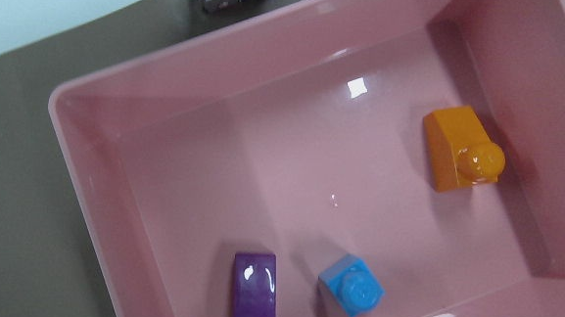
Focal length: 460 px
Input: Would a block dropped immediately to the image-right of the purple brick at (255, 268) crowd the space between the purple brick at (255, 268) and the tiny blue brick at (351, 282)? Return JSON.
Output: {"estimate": "yes"}
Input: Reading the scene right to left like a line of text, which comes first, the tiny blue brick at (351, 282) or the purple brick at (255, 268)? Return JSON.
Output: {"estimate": "the tiny blue brick"}
